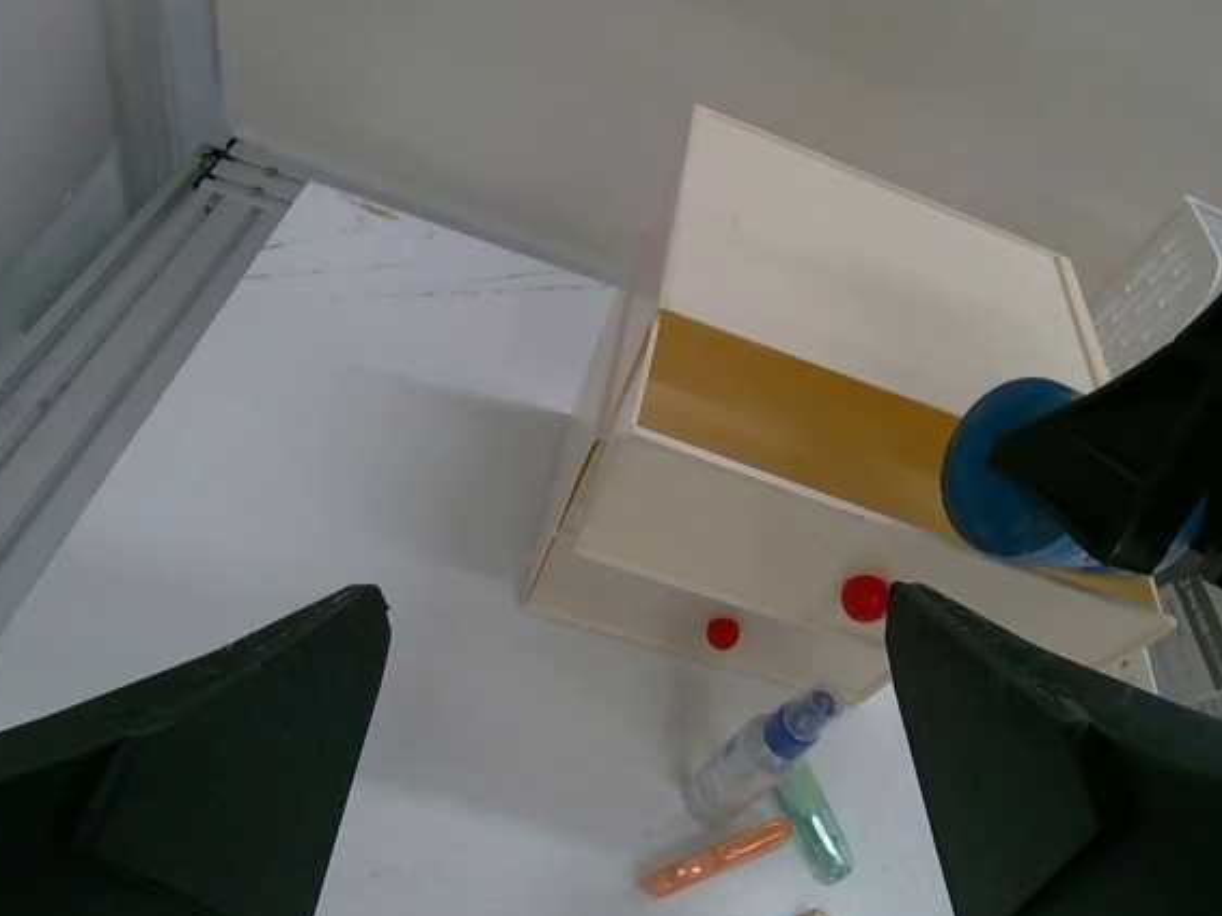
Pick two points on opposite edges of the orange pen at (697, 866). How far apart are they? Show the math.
True size ~ 8.4 cm
Endpoints: (646, 889), (791, 827)
Apparent size = sqrt((791 - 646)**2 + (889 - 827)**2) = 158 px
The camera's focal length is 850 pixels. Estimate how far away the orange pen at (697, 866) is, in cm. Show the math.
Distance from the camera = focal length * true size / apparent size = 850 * 8.4 / 158 = 45.2 cm
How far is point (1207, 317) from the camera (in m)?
0.22
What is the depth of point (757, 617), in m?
0.48
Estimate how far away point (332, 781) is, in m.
0.13
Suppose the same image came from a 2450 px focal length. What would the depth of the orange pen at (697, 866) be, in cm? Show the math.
Distance from the camera = focal length * true size / apparent size = 2450 * 8.4 / 158 = 130.3 cm
